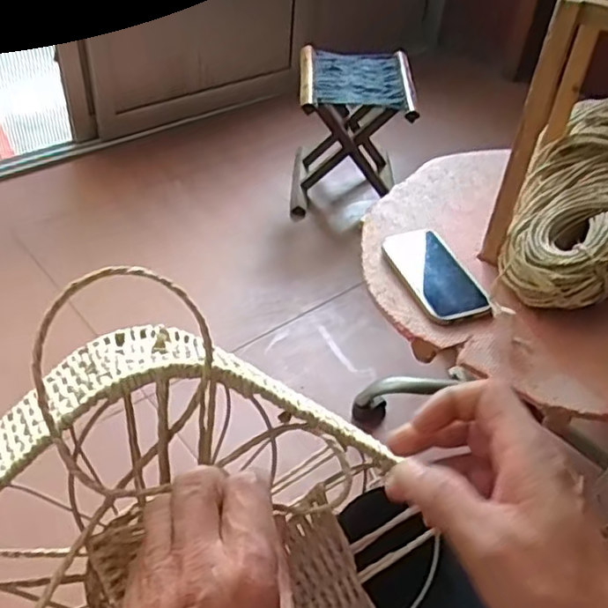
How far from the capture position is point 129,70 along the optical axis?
5.341 ft

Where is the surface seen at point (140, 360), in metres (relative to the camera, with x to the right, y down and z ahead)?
(-0.099, 0.034, 0.390)

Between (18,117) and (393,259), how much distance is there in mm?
1529

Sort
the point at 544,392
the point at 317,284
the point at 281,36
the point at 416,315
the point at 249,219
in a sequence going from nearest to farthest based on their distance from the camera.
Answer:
the point at 544,392
the point at 416,315
the point at 317,284
the point at 249,219
the point at 281,36

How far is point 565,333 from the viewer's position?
2.434 ft

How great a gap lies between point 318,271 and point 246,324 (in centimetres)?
22.9

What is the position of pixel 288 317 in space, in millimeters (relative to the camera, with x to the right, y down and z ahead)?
(-31, 27, 1289)

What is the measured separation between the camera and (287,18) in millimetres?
1798

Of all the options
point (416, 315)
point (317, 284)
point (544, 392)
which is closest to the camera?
point (544, 392)

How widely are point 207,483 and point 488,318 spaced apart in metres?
0.506

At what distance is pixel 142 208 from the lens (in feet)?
5.148

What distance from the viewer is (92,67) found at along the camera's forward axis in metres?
1.568

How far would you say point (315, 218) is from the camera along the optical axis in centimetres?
153.4

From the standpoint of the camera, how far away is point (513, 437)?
325 mm

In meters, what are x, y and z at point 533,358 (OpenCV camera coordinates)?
(0.255, 0.060, 0.717)

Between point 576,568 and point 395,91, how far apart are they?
4.189 feet

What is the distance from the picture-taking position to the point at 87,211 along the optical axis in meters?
1.544

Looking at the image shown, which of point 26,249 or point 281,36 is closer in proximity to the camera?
point 26,249

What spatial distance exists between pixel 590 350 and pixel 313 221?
891 mm

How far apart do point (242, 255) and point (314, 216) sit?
8.98 inches

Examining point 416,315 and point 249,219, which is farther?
point 249,219

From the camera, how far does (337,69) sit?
1.481 m

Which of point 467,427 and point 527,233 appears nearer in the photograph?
point 467,427
